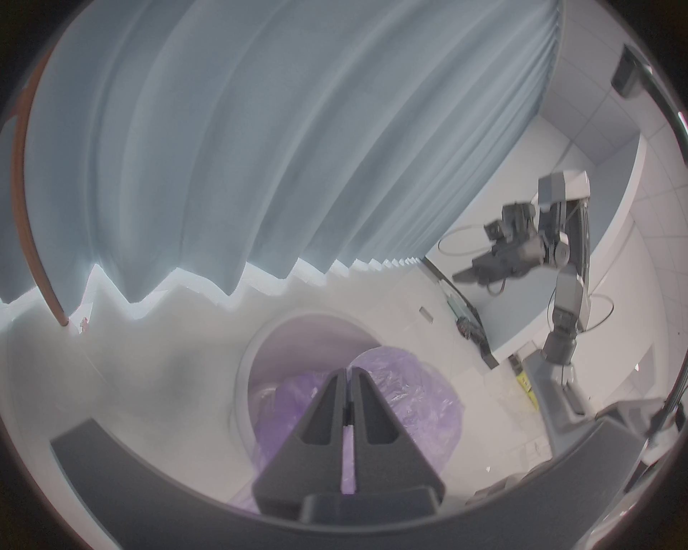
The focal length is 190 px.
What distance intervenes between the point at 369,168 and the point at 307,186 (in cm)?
21.8

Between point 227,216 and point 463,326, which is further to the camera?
point 463,326

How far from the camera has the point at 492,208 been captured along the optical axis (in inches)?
68.19

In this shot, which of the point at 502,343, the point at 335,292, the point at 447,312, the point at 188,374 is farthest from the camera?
the point at 447,312

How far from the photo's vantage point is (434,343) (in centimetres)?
92.3

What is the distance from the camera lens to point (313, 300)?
0.629 meters

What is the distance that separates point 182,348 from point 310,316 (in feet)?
0.975

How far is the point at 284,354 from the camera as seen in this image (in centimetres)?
22.9

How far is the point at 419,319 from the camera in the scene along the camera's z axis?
3.351 ft

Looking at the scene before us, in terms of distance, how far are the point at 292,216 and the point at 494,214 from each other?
7.764ft

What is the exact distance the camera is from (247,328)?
0.411 meters

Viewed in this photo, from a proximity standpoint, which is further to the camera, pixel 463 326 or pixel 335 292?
pixel 463 326

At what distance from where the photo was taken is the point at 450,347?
101.1cm

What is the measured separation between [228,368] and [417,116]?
803 millimetres

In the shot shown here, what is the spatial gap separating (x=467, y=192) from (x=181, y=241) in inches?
76.07

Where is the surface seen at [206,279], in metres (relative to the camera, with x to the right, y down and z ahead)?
(-0.321, 0.010, 0.373)

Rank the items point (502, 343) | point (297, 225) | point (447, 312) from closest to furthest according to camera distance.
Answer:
point (297, 225)
point (502, 343)
point (447, 312)

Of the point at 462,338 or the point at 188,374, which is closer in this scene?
the point at 188,374

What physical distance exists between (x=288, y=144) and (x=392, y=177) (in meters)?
0.383

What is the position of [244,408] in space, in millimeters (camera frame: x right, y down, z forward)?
(-72, 96, 107)

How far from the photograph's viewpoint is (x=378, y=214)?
724 millimetres

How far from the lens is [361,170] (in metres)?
0.492

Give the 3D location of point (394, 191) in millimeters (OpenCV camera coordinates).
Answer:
(196, -331, 673)
